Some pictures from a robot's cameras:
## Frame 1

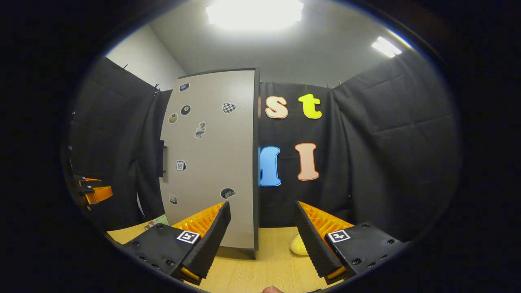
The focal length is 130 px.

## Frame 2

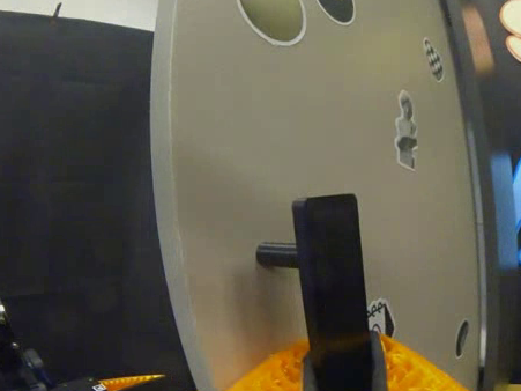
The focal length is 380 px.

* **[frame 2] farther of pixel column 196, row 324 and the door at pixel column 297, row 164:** door at pixel column 297, row 164
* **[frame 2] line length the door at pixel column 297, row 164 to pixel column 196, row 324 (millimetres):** 85
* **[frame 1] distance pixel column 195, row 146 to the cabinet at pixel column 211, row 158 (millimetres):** 68
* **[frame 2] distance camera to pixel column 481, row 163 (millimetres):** 307
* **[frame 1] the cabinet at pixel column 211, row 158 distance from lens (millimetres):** 349
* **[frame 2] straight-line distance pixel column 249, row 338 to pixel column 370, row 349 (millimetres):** 45
